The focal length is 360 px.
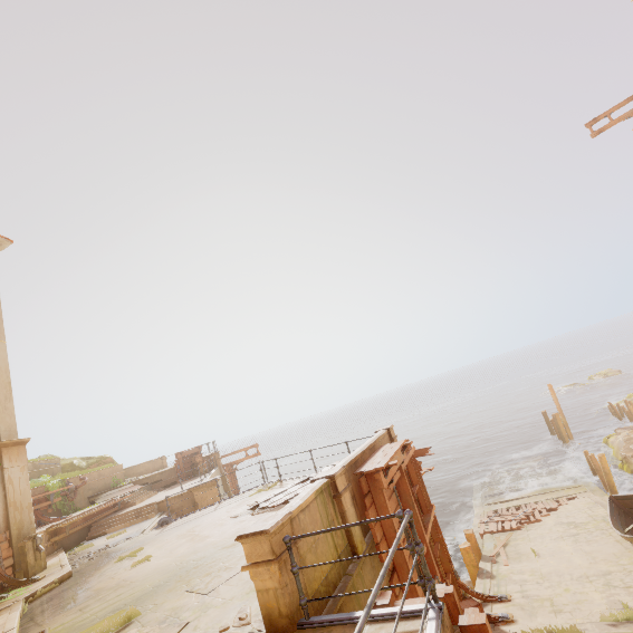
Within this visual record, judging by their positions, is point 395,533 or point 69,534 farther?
point 69,534

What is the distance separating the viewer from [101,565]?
10.8m

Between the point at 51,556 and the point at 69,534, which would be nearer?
the point at 51,556

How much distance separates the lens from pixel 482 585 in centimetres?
1119

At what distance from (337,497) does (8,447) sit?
12.8 metres

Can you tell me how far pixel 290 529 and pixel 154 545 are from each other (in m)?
9.04

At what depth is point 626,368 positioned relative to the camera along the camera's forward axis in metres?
64.4

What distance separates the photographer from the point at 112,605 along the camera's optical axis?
23.2ft

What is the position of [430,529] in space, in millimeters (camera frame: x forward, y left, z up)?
(9707, -3205, -5972)

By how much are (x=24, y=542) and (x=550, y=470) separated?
3063cm

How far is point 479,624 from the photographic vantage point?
3.36 metres

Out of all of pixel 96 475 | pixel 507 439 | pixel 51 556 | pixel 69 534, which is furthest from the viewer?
pixel 507 439

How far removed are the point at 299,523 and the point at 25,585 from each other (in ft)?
36.4

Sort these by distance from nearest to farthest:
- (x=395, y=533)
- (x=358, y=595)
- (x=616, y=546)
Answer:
(x=358, y=595) → (x=395, y=533) → (x=616, y=546)

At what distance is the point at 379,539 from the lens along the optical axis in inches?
273

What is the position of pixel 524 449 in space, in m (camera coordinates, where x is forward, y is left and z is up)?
(35.79, -21.44, -13.70)

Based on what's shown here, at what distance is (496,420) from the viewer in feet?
185

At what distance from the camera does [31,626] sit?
7.38 metres

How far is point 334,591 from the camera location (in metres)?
5.35

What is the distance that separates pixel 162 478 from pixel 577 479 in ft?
92.8

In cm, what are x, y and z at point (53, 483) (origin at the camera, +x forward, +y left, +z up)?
(1945, 1430, -914)

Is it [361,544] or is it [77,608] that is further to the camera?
[77,608]

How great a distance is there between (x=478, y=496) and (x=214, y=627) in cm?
2530
